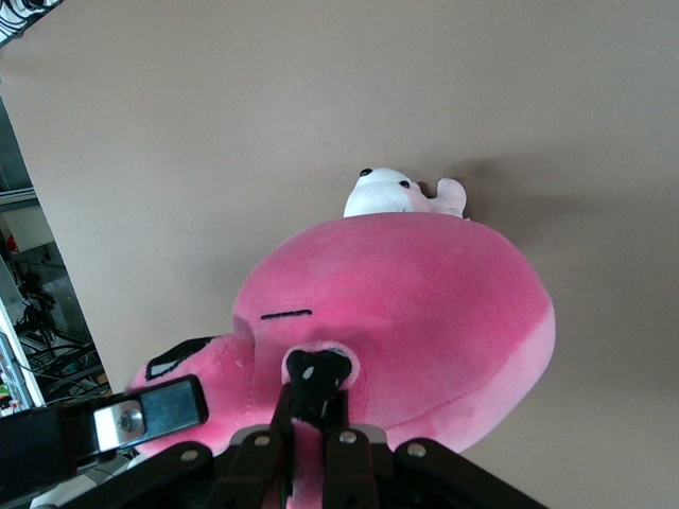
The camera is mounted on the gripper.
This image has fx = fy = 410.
Q: Let me know the depth of the toy near (x=415, y=308). (Unit: centimeters)
A: 21.0 cm
Q: The spot at (x=568, y=431) and the spot at (x=462, y=427): which one is nearer to the camera?
A: the spot at (x=462, y=427)
Q: How far away does the spot at (x=519, y=468) sit from the point where this was shot, in centimeters?
A: 59.6 cm
Q: Report the point-to-point distance between the spot at (x=556, y=172) and the toy near (x=415, y=308). (Unit: centimeters)
A: 33.1 cm
Q: What distance separates the spot at (x=556, y=172) from the camera, in centimeters?
A: 44.7 cm
Q: Checking: how far is the spot at (x=23, y=450) from the spot at (x=519, y=468), in centimeters?
A: 62.8 cm
Q: In this picture, how far from the camera is the spot at (x=124, y=322), in centimeters?
A: 122.2 cm
